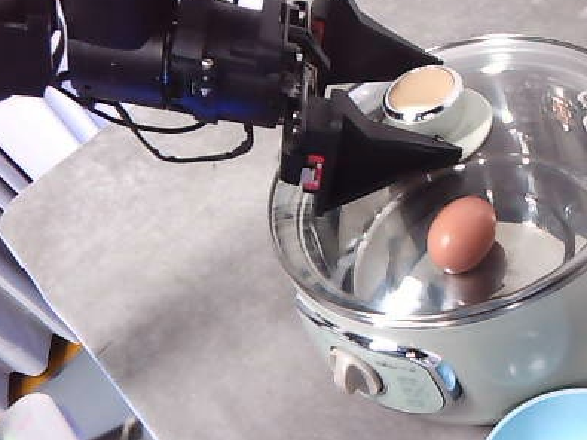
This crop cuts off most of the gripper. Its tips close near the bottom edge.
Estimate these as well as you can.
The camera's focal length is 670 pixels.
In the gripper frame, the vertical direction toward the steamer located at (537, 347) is down.
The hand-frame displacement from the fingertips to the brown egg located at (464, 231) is 2.2 inches to the right, 1.8 inches down and 13.2 inches forward.
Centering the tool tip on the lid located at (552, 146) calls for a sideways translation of 4.5 inches to the right.
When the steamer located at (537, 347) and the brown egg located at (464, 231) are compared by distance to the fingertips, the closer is the steamer.
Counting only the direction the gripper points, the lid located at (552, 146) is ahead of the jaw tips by 13.9 inches.
